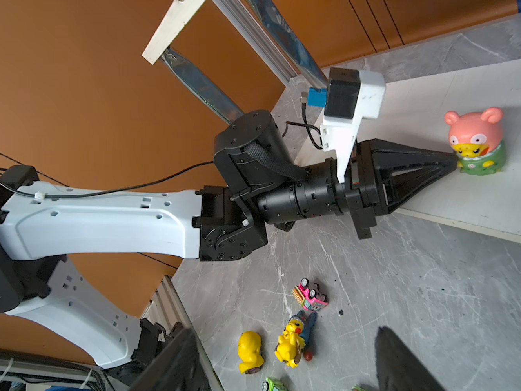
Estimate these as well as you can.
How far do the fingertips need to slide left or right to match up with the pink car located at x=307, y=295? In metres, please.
0.037 m right.
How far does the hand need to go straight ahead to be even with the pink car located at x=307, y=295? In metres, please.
Roughly 0.217 m.
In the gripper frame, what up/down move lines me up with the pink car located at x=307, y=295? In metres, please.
0.213 m down.
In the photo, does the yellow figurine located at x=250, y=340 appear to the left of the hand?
Yes.
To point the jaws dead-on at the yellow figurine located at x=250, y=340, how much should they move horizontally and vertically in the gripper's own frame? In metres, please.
0.050 m left, 0.298 m down.
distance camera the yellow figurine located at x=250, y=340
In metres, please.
Roughly 0.415 m.
